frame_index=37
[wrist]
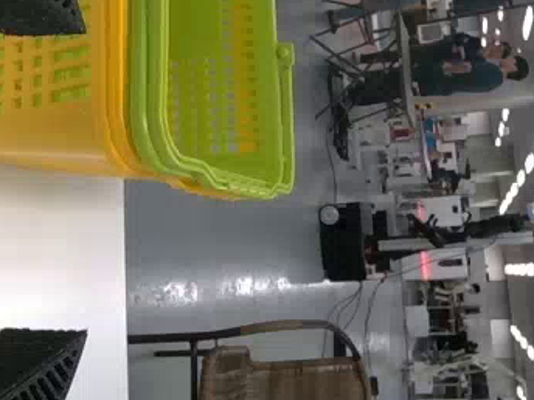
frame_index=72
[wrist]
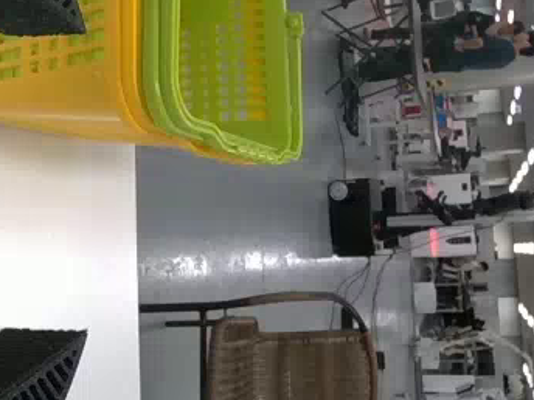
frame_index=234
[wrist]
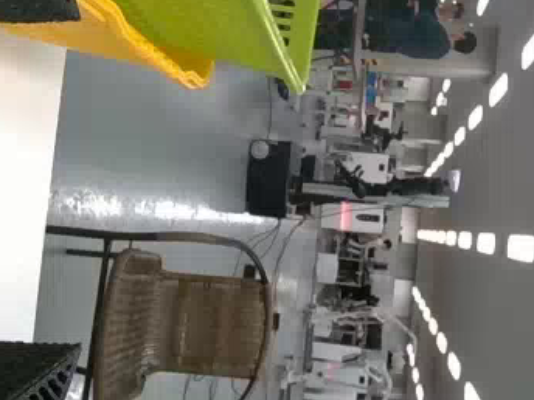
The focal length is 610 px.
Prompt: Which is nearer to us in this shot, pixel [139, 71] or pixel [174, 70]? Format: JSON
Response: {"result": "pixel [174, 70]"}

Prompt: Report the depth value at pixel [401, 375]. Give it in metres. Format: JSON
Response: {"result_m": 8.40}

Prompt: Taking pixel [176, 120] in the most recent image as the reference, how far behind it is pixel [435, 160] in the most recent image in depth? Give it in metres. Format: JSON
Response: {"result_m": 5.12}

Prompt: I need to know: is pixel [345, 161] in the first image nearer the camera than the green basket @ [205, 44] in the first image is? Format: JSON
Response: {"result": false}

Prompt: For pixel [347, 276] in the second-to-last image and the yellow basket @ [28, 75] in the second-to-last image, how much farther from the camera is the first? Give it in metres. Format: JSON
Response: {"result_m": 4.67}

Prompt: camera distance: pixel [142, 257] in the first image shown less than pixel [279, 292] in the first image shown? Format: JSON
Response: {"result": true}

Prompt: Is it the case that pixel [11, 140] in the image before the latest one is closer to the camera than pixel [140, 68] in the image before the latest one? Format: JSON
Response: {"result": false}

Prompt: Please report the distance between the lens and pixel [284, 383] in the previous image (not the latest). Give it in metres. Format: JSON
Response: {"result_m": 1.91}

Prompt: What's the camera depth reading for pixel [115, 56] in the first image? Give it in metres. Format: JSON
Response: {"result_m": 0.33}

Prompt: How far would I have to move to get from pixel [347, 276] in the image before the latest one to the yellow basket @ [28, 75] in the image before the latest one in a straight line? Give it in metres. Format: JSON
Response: {"result_m": 4.79}

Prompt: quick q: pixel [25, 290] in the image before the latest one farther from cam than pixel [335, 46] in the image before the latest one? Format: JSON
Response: {"result": false}

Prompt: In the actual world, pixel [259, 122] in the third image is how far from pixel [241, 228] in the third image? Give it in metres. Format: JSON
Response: {"result_m": 0.89}

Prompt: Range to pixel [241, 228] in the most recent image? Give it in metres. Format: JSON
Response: {"result_m": 4.65}

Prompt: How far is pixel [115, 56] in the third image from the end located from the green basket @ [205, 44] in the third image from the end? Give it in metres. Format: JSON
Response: {"result_m": 0.26}

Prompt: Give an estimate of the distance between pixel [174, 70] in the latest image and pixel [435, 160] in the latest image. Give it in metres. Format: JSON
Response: {"result_m": 8.07}

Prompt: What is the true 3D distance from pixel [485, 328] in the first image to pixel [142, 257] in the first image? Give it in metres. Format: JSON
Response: {"result_m": 6.35}

